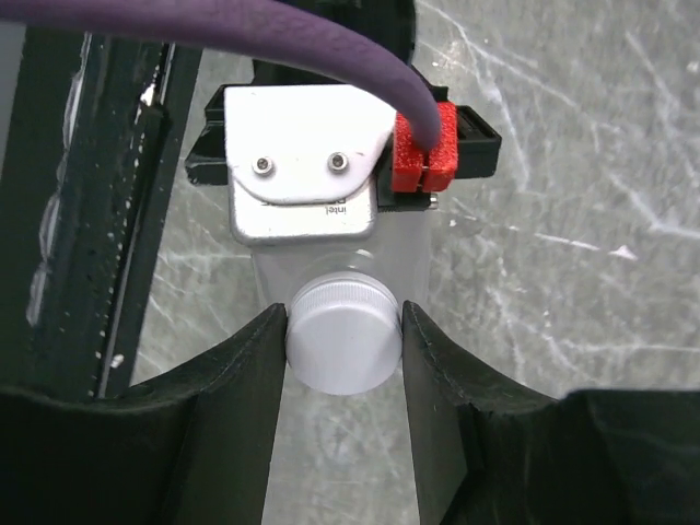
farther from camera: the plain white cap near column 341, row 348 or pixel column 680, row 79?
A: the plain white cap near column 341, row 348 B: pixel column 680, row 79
B
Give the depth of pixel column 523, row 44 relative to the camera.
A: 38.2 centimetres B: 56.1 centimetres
A
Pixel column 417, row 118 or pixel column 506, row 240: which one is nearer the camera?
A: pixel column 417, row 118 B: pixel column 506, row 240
A
